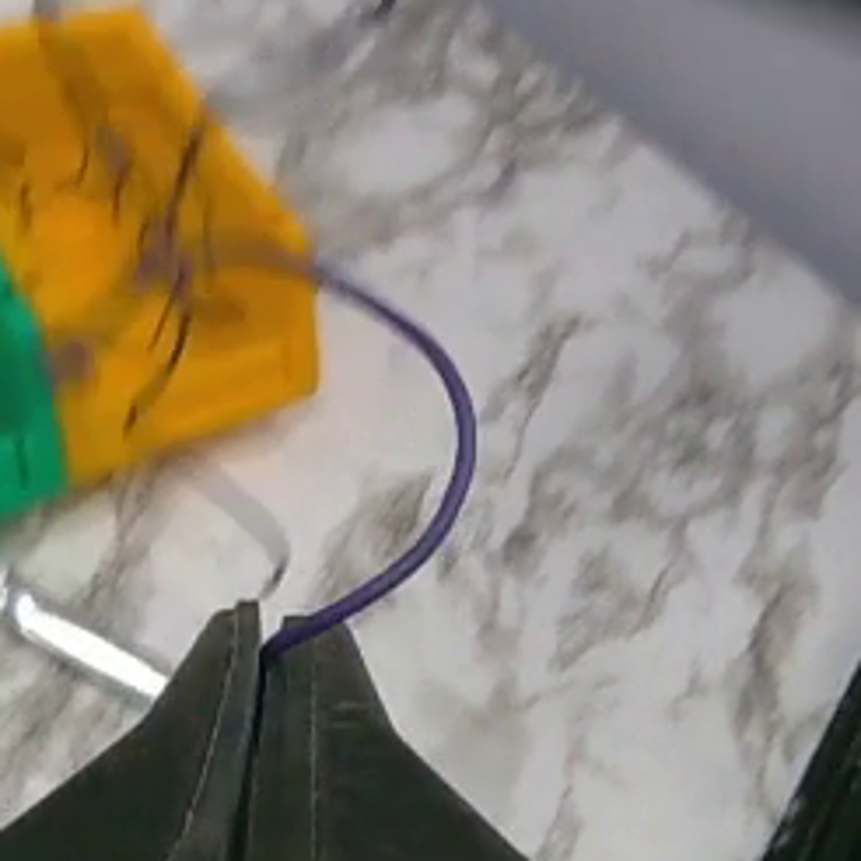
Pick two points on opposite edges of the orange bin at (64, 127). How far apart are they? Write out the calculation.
True size ≈ 18.3 cm
Opposite edges: (33, 23), (221, 430)
Apparent size = sqrt((221 - 33)^2 + (430 - 23)^2) = 448 px
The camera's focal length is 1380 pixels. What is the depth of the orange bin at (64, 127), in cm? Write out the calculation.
Depth = focal length * true size / apparent size = 1380 * 18.3 / 448 = 56.4 cm
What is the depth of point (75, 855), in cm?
8.0
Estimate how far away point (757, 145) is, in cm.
77.7
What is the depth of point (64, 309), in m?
0.58
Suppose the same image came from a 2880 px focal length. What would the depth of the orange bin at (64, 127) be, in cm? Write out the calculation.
Depth = focal length * true size / apparent size = 2880 * 18.3 / 448 = 117.6 cm
